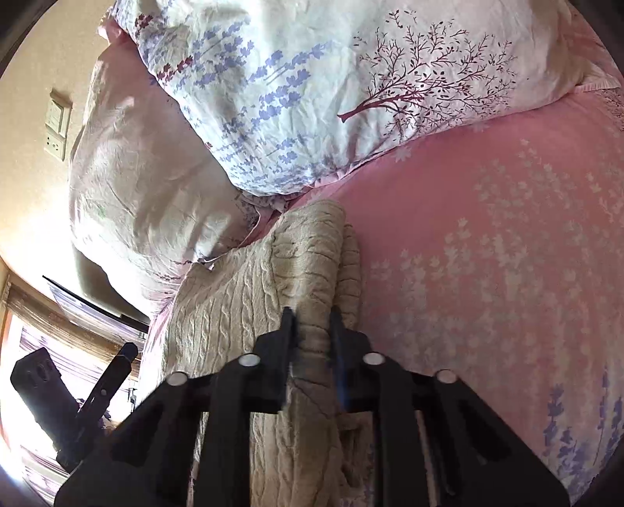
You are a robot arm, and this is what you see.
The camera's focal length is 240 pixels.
Operator: Nearer to camera: the point at (405, 282), or the point at (342, 179)? Answer in a sentence.
Robot: The point at (405, 282) is closer.
Operator: Need depth of the point at (390, 228) from the camera. Tell me briefly.
Robot: About 7 in from the camera.
Operator: Figure out whether the point at (200, 230) or the point at (469, 350) is nearer the camera. Answer in a sentence.
Robot: The point at (469, 350) is closest.
Operator: Looking at this photo, what's the depth of the point at (110, 292)? Answer in a sentence.
Robot: Its depth is about 29 in.
Operator: The point at (390, 228) to the point at (110, 292), how far? Answer in a sentence.
Robot: The distance is about 43 in.
Operator: Depth reading at the point at (342, 122)? Answer in a sentence.
Robot: It's roughly 6 in from the lens.
